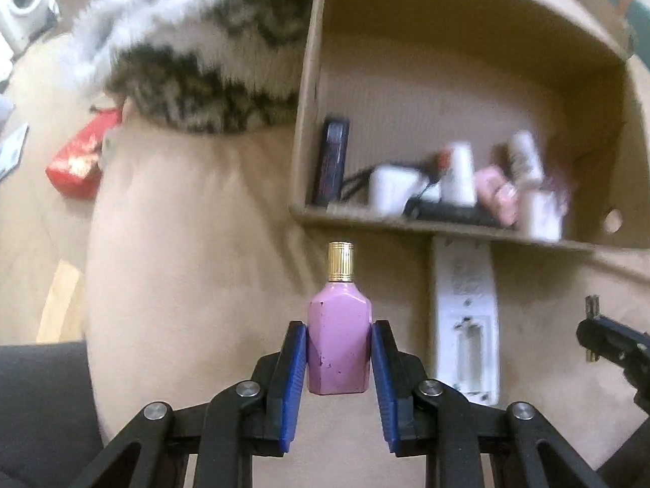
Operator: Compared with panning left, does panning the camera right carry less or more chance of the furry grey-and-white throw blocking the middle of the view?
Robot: Less.
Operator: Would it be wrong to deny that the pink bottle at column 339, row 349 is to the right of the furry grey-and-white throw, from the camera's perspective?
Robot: Yes.
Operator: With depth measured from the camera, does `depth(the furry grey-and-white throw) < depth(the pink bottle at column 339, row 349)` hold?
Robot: No.
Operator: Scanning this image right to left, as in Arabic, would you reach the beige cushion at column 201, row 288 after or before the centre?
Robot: After.
